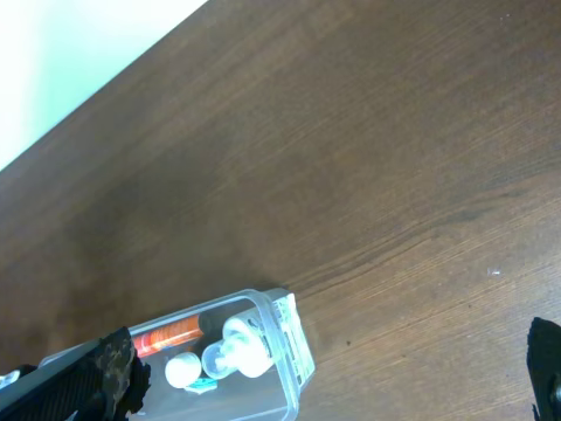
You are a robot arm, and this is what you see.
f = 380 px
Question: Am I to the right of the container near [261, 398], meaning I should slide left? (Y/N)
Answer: Y

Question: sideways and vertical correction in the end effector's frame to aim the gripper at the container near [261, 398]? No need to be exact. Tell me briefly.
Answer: Move 7cm left and 34cm down.

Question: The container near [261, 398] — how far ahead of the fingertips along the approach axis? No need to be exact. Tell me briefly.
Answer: 26cm more.

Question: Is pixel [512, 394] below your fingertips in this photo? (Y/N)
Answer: Y.

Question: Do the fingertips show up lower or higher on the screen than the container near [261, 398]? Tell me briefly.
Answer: In the picture, the fingertips appear higher than the container near [261, 398].

